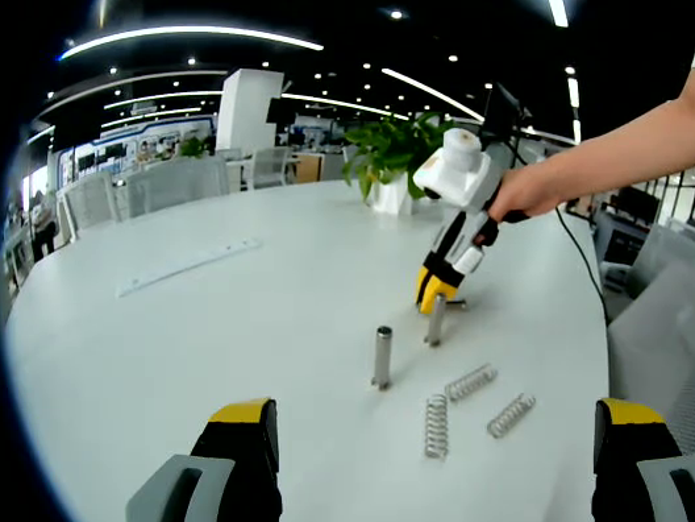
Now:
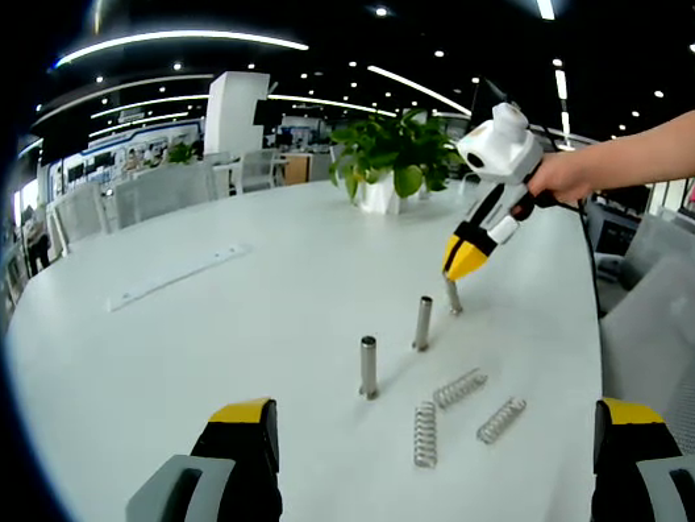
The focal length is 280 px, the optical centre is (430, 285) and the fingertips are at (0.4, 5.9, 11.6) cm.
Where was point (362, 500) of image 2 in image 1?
[370, 490]
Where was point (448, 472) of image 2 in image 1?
[456, 465]
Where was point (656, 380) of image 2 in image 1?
[661, 383]
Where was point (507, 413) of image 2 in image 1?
[517, 408]
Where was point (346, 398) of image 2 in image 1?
[357, 390]
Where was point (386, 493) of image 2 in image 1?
[394, 484]
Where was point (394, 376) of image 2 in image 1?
[405, 368]
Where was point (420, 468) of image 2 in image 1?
[429, 459]
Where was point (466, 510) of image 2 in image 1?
[474, 503]
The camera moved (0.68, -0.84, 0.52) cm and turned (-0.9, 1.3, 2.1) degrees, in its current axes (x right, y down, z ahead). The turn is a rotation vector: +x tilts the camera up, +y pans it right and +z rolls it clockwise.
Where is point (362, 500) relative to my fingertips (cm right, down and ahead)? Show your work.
Same point in image 1: (370, 490)
Lens distortion: too large to triangulate
Depth by eye ≈ 13.4 cm
Right of the camera ≈ -4.3 cm
Down from the camera ≈ 13.6 cm
Offset = (right, down, depth) - fingertips = (-4.3, 13.6, 13.4) - (0.4, 5.9, 11.6) = (-4.7, 7.7, 1.8) cm
Between the fingers? no
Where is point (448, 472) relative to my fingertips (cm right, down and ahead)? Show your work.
Same point in image 1: (456, 465)
Lens distortion: too large to triangulate
Depth by eye ≈ 16.2 cm
Right of the camera ≈ 1.2 cm
Down from the camera ≈ 13.0 cm
Offset = (right, down, depth) - fingertips = (1.2, 13.0, 16.2) - (0.4, 5.9, 11.6) = (0.8, 7.1, 4.6) cm
Between the fingers? no
